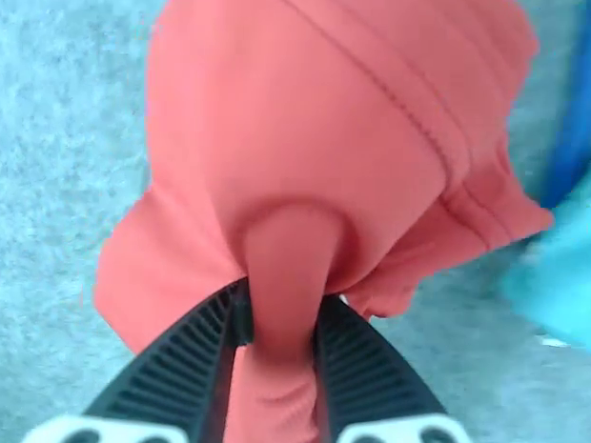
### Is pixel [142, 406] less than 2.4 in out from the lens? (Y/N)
N.

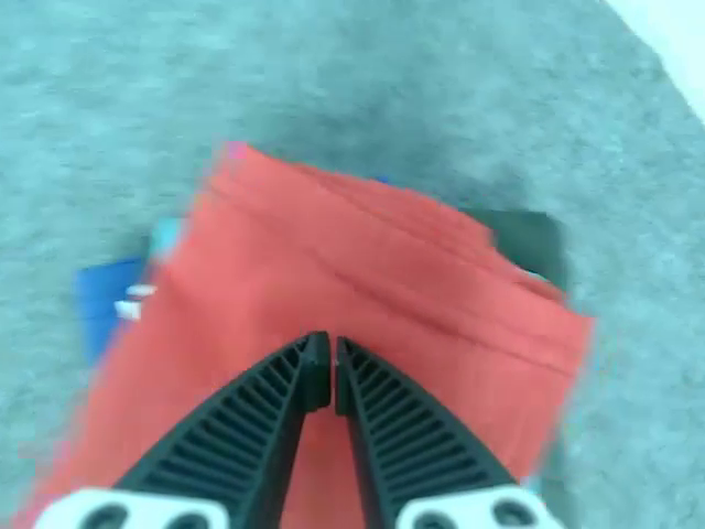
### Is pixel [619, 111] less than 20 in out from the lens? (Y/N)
Y.

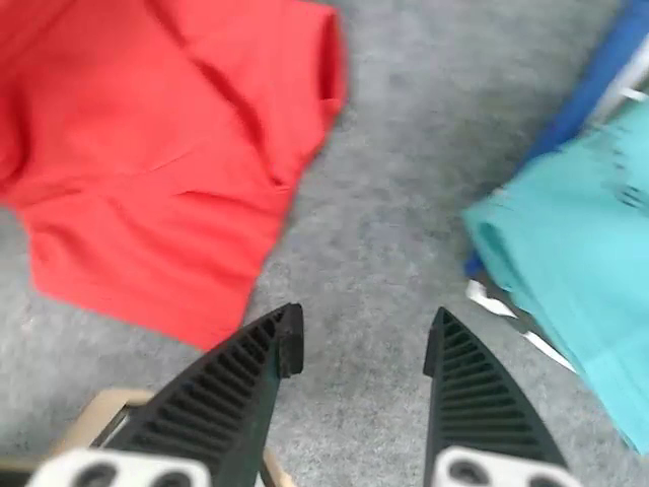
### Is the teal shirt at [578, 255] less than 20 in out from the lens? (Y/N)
Y.

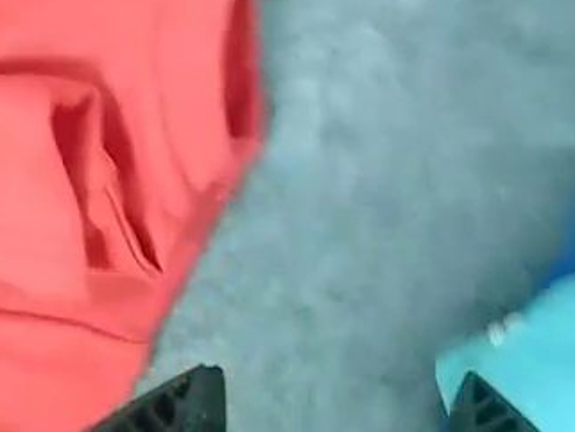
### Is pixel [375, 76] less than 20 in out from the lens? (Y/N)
Y.

